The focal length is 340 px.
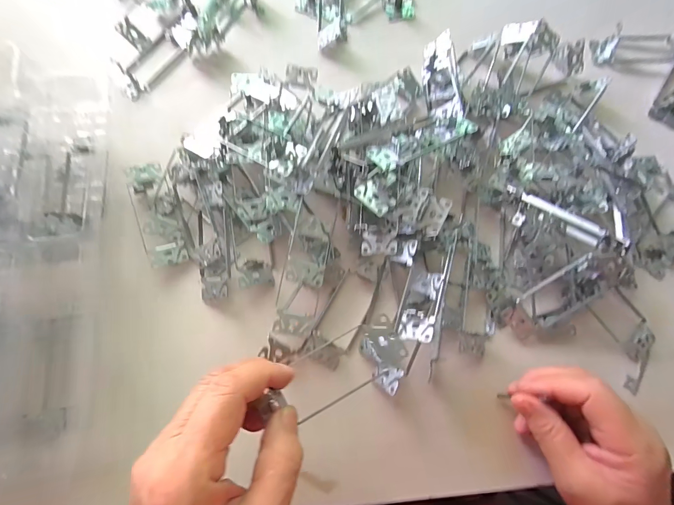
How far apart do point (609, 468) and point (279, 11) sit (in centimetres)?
54.1

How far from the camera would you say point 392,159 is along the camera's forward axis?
1.013 ft

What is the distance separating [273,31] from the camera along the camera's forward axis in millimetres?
410

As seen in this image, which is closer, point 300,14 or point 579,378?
point 579,378

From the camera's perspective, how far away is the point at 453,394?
0.303 meters

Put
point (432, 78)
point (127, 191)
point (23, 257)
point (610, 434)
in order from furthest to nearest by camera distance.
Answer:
point (432, 78) → point (127, 191) → point (23, 257) → point (610, 434)

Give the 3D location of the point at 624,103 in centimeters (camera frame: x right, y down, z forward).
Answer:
(31.0, -16.1, 37.2)

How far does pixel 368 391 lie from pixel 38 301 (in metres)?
0.280

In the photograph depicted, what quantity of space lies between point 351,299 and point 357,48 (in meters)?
0.295

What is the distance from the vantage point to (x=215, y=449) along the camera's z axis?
0.166 m

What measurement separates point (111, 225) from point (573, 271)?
0.422 metres

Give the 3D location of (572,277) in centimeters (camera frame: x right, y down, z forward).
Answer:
(21.2, 2.3, 31.0)

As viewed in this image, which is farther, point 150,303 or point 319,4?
point 319,4

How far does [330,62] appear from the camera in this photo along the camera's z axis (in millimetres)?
397

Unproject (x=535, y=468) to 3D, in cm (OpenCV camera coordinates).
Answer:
(16.0, 17.5, 27.7)

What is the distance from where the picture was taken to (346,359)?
1.024 feet

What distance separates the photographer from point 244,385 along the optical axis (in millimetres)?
185

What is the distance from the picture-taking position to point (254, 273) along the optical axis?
12.74 inches

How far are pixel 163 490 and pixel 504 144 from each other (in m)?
0.393

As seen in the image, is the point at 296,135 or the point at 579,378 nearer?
the point at 579,378

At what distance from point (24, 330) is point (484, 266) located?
384 millimetres

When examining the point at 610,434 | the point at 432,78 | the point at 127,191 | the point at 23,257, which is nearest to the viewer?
the point at 610,434

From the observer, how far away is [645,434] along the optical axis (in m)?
0.228
